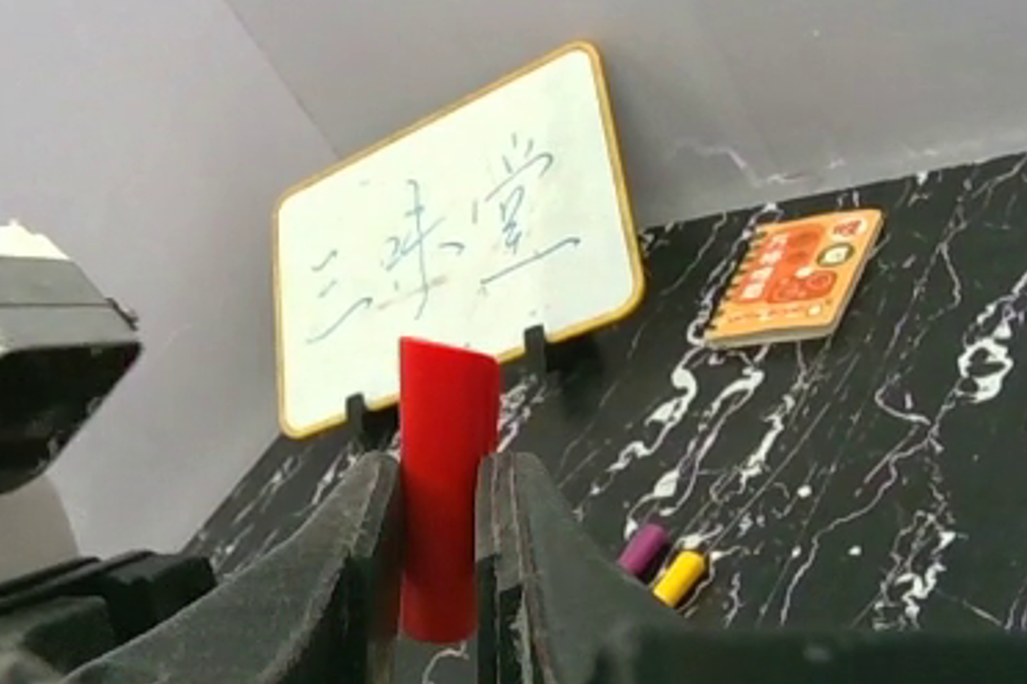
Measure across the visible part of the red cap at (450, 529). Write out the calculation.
True size ~ 3.9 cm
Opposite edges: (450, 346), (450, 644)
Size in the image = 644 - 346 = 298 px
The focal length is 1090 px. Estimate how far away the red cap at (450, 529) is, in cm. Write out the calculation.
Depth = focal length * true size / size in the image = 1090 * 3.9 / 298 = 14.3 cm
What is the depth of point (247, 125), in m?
0.913
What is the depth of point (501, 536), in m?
0.108
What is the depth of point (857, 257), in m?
0.593
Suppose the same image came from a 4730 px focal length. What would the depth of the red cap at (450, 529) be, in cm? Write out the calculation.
Depth = focal length * true size / size in the image = 4730 * 3.9 / 298 = 61.9 cm
